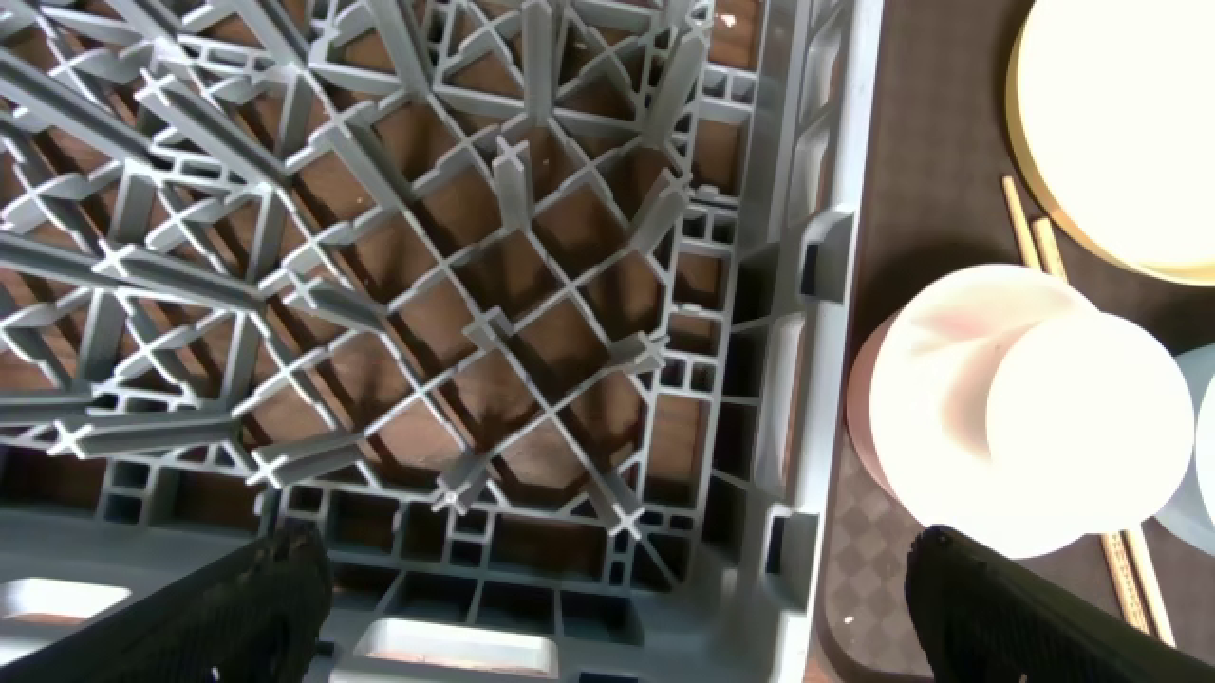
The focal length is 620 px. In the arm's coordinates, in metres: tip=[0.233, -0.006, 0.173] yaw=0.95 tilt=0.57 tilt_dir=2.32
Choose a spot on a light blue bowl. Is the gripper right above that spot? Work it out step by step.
Light blue bowl: pixel (1179, 515)
Spot straight below the gripper: (557, 459)
Error right in the image ≈ 0.279 m
Error up in the image ≈ -0.023 m
Image right, in the arm's axes = (cos(yaw), sin(yaw)) = (cos(0.95), sin(0.95)) = (0.582, 0.813)
Image up, in the arm's axes = (-sin(yaw), cos(yaw)) = (-0.813, 0.582)
Move = error right · image right + error up · image up = 0.279 · (0.582, 0.813) + (-0.023) · (-0.813, 0.582) = (0.181, 0.213) m
New position = tip + move = (0.233, -0.006) + (0.181, 0.213) = (0.414, 0.207) m
Distance to move = √(0.181² + 0.213²) = 0.280 m
Lined up (within 0.02 m)? 0.280 ≥ 0.02, so no
